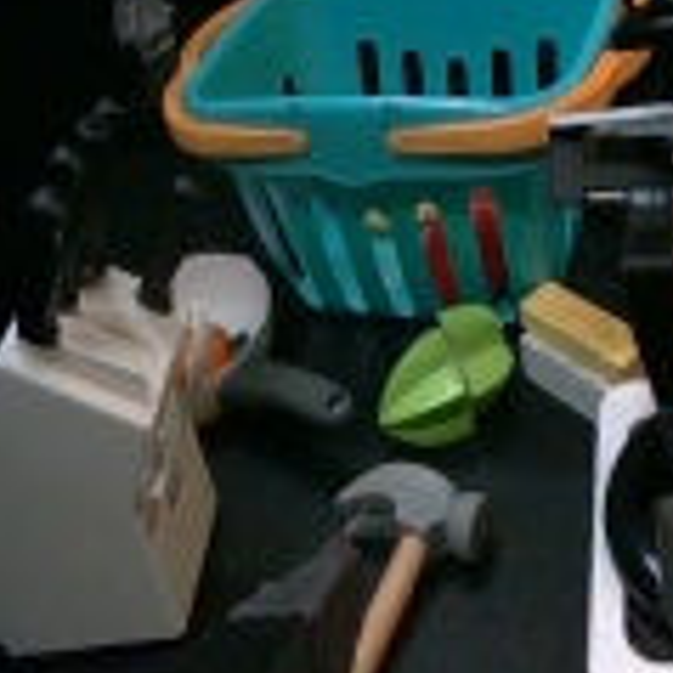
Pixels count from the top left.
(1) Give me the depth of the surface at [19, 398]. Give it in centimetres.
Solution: ~41.9 cm
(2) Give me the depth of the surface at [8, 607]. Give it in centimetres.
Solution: ~46.7 cm
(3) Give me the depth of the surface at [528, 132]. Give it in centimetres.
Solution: ~45.6 cm
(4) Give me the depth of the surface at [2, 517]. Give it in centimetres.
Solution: ~44.6 cm
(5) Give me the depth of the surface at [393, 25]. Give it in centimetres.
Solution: ~68.9 cm
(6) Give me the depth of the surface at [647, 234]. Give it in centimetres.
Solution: ~29.9 cm
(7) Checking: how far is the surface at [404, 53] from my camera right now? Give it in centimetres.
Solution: ~69.3 cm
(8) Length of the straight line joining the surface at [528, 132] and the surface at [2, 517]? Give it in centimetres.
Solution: ~29.2 cm
